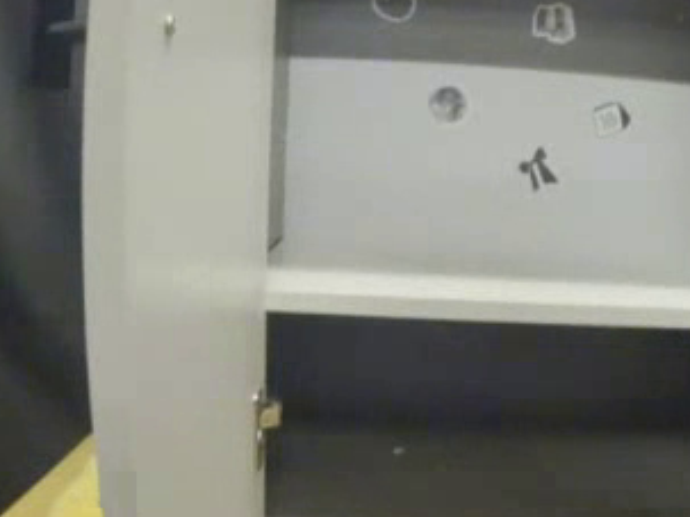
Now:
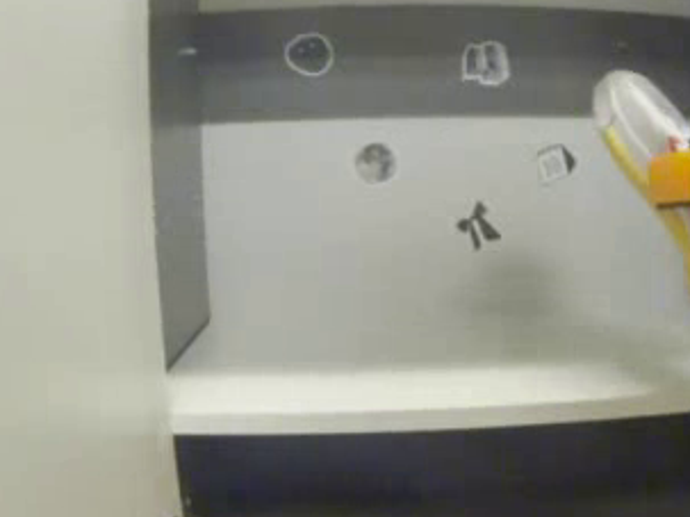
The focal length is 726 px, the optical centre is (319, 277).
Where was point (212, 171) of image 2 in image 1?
[297, 100]
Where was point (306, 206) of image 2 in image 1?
[381, 138]
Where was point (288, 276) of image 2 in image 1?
[359, 205]
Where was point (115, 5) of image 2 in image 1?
out of view
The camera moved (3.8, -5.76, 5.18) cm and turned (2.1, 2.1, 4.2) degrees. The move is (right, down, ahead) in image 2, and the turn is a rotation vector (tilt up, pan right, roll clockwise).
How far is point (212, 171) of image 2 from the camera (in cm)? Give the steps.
Match in image 1: (297, 100)
Lens distortion: too large to triangulate
Estimated depth ≈ 68.0 cm
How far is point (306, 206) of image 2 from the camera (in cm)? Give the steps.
Match in image 1: (381, 138)
Lens distortion: too large to triangulate
Estimated depth ≈ 68.2 cm
